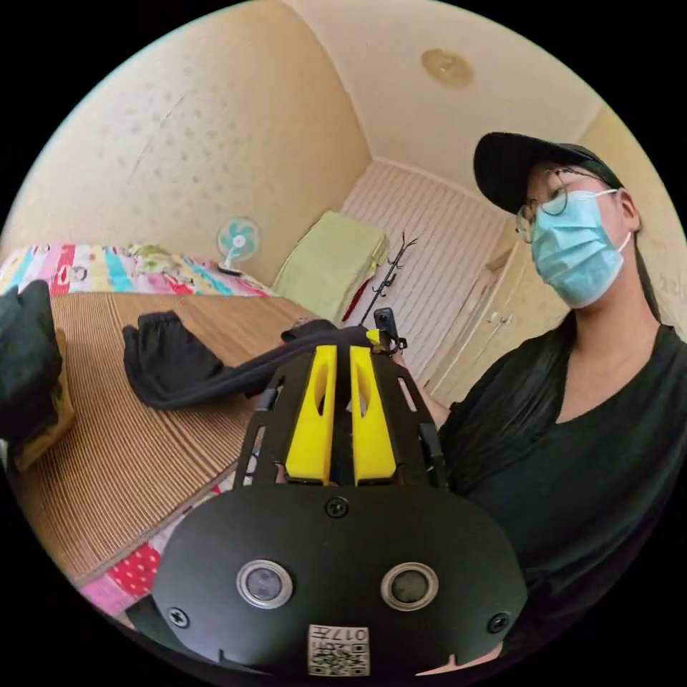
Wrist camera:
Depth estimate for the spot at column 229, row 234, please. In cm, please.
114.5
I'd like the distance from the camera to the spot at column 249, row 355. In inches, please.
25.6
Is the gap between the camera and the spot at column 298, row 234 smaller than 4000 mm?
Yes
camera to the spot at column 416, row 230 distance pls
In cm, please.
207.0
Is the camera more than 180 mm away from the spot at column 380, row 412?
No
